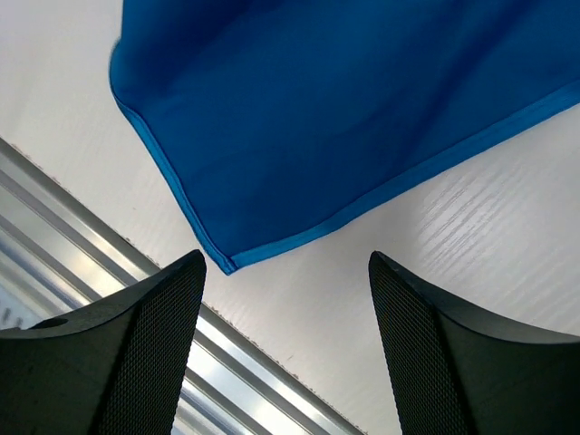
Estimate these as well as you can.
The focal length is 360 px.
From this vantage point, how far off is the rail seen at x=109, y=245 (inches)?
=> It's 8.7 inches away.
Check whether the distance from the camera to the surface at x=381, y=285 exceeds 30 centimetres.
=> no
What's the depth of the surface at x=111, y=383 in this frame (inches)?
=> 3.0 inches from the camera.
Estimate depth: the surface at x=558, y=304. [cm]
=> Maybe 16.5 centimetres.
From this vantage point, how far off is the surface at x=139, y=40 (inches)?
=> I'd estimate 6.5 inches.
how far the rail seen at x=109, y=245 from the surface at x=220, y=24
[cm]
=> Best guess: 14.6 centimetres.
